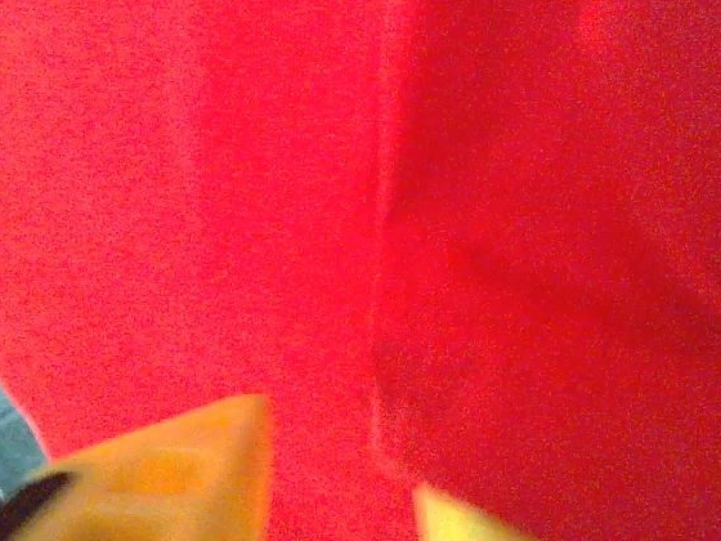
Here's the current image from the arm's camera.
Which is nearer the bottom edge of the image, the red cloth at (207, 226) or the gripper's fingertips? The gripper's fingertips
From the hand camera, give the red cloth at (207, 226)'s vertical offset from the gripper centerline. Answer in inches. 0.9 in up
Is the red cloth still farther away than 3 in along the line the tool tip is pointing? Nope
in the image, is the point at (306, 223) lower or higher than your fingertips Higher
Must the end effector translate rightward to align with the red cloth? Nope
